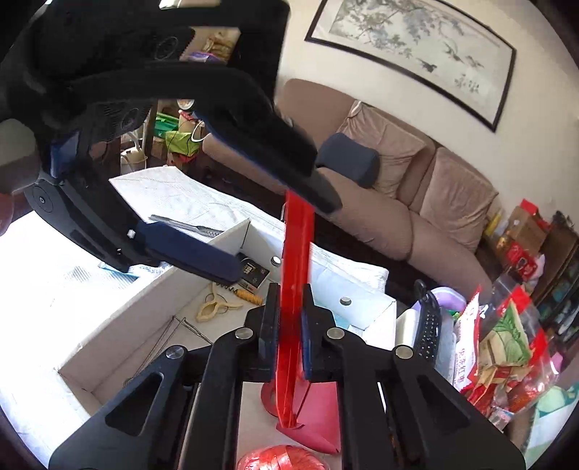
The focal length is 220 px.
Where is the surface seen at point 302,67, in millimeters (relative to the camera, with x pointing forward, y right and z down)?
(1445, 121, -1332)

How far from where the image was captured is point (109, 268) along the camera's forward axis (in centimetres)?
31.7

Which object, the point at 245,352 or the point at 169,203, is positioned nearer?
the point at 245,352

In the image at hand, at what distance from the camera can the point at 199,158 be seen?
126.6 cm

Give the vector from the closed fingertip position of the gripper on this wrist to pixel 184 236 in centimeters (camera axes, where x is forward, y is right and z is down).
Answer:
(-2.0, -5.5, -3.5)

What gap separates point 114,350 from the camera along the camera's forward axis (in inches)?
6.54

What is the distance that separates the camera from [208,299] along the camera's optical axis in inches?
13.87

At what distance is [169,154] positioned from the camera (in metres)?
1.414

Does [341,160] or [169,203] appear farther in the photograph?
[341,160]

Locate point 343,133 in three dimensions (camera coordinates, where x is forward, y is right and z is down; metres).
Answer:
(1.283, 0.352, -0.628)

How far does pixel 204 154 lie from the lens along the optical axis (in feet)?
4.001

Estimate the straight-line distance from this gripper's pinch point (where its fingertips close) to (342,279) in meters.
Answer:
0.270

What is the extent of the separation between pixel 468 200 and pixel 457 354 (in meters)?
1.308

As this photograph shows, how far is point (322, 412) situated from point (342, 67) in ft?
6.301

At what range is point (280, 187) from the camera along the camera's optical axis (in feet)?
3.454

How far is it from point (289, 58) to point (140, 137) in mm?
1323

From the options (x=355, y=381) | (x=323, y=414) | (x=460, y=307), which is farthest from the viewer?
(x=460, y=307)

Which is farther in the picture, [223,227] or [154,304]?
[223,227]

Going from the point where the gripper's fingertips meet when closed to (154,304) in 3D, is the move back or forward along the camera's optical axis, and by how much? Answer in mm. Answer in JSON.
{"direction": "forward", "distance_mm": 97}

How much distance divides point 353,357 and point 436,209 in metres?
1.462

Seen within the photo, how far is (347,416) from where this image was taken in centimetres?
4.3

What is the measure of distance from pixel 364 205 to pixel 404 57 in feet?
4.275

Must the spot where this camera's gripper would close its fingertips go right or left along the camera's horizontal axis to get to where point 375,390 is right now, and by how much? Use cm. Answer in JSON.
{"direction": "right", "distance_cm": 2.5}

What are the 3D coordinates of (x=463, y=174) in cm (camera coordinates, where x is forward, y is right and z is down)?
(109.6, 115.5, -38.7)

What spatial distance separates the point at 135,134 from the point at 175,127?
343mm

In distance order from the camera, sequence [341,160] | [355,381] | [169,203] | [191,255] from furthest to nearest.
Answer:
[341,160]
[169,203]
[191,255]
[355,381]

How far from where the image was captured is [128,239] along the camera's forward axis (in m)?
0.090
